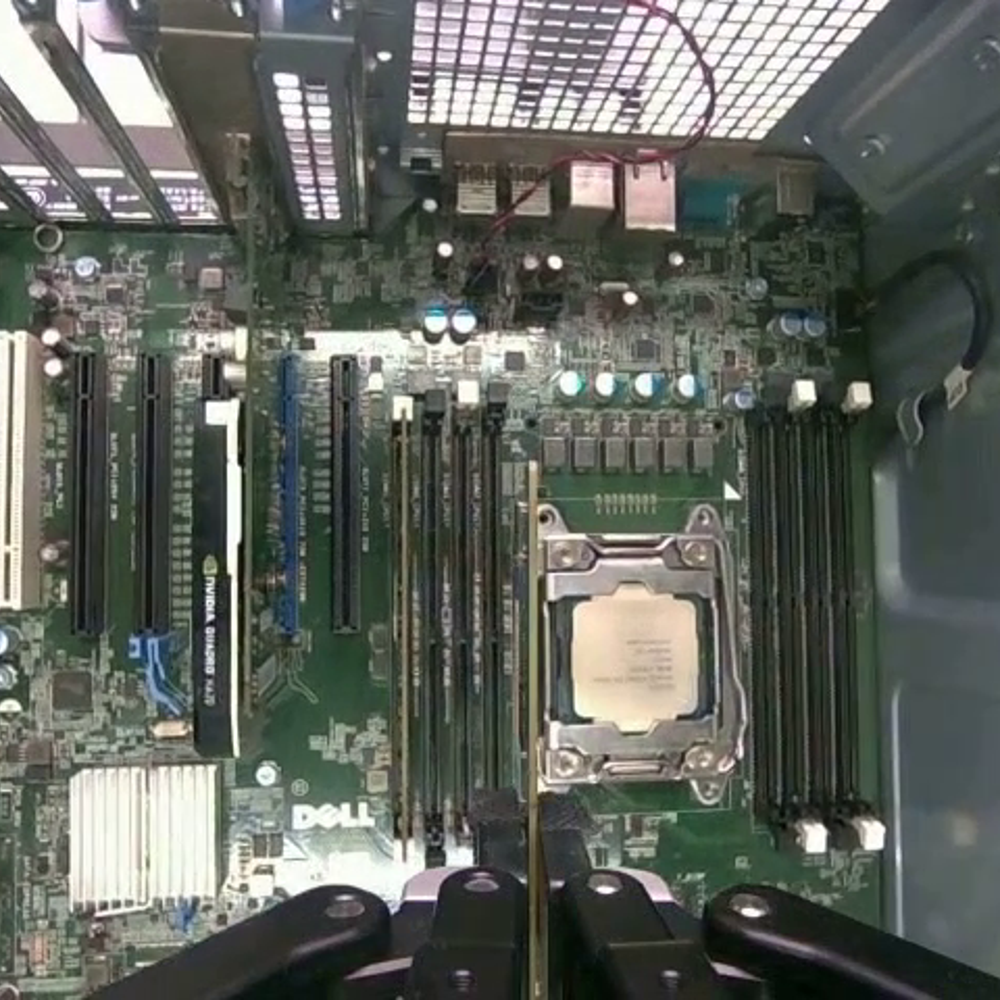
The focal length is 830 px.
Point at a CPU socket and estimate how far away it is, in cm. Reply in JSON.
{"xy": [640, 682], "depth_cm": 27.5}
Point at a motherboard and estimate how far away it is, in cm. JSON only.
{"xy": [348, 551], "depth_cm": 27.2}
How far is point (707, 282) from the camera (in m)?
0.293
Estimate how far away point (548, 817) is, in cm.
15.0
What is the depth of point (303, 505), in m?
0.274
